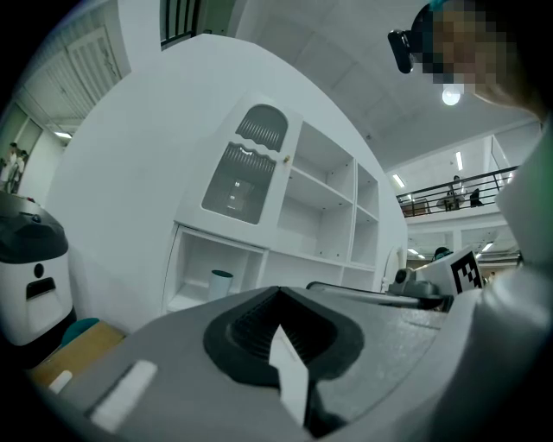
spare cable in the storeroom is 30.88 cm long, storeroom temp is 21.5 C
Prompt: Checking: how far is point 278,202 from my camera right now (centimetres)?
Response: 42.7

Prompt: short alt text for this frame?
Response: Fisheye view of white shelving unit

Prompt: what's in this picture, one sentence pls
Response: A fisheye wrist-camera view of a white cabinet with open shelves and a glass door, with grey gripper hardware in front and a person at the right edge.

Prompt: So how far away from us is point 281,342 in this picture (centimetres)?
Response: 56.8

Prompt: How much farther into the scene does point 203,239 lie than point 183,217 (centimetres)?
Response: 21.9

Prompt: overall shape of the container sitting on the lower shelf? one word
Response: Cylindrical

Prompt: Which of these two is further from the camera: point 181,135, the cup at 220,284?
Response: point 181,135

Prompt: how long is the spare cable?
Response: The spare cable is 30.88 cm long.

